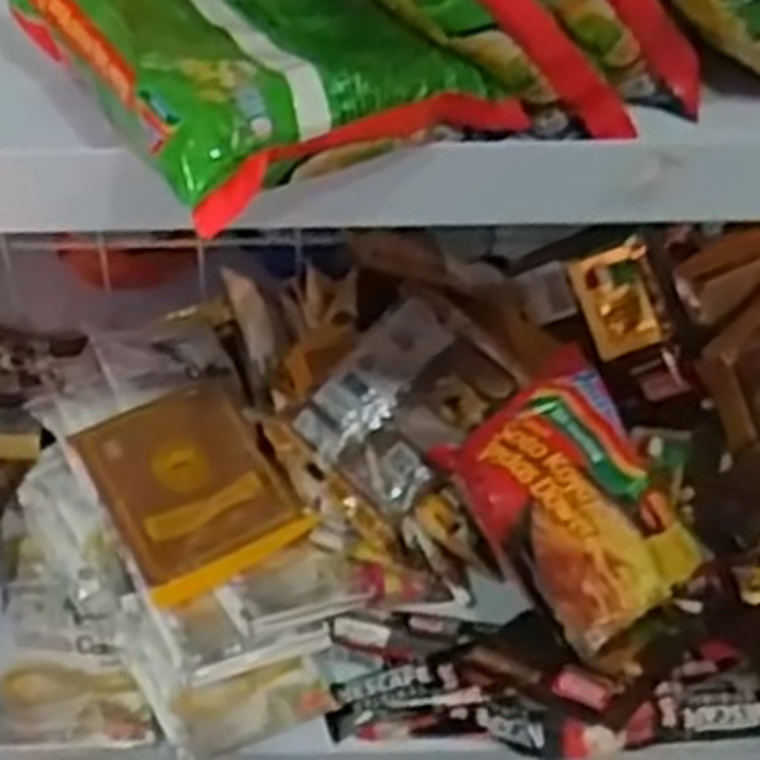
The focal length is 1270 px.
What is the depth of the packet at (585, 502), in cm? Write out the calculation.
Endpoints: (501, 404), (655, 610)
Physical size ~ 13.2 cm
Size in pixels = sqrt((655 - 501)**2 + (610 - 404)**2) = 257 px
Distance from the camera = focal length * physical size / size in pixels = 1270 * 13.2 / 257 = 65.2 cm
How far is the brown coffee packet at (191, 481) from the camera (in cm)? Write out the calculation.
Endpoints: (149, 401), (243, 573)
Physical size ~ 10.6 cm
Size in pixels = sqrt((243 - 149)**2 + (573 - 401)**2) = 196 px
Distance from the camera = focal length * physical size / size in pixels = 1270 * 10.6 / 196 = 68.7 cm
